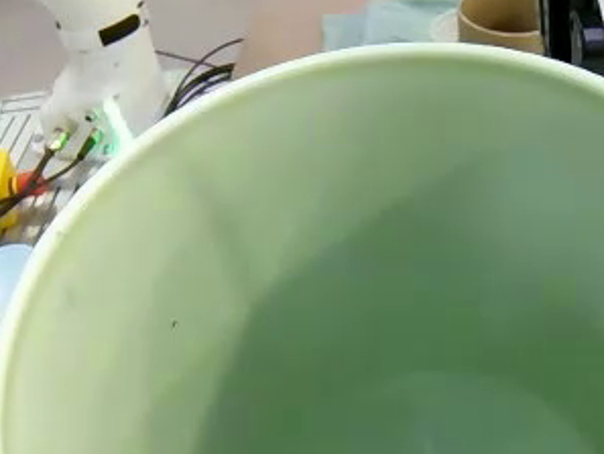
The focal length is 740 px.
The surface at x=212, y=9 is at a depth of 109.8 in.
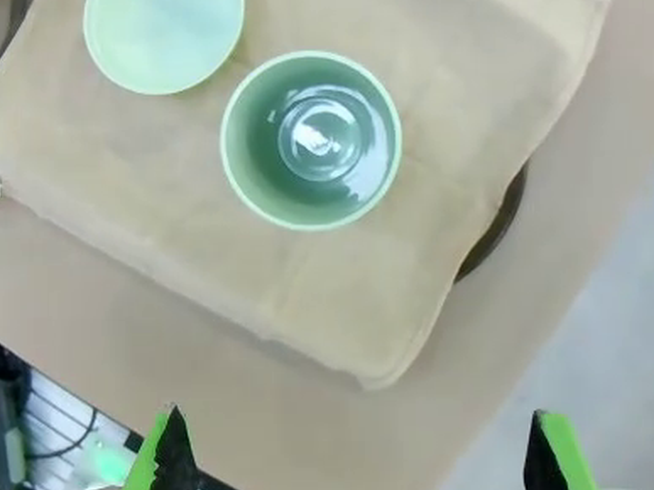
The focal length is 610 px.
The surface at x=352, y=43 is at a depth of 16.8 in.
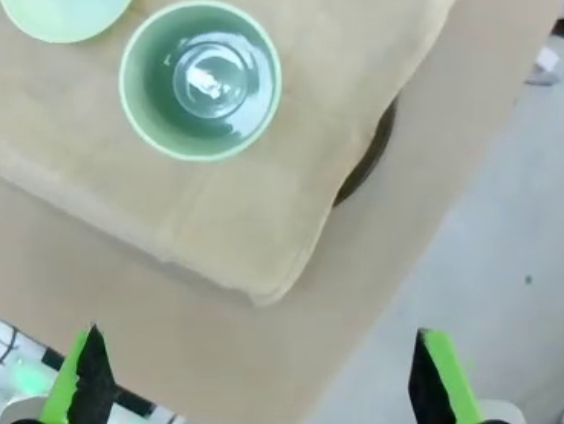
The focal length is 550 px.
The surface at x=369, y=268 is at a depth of 19.6 in.
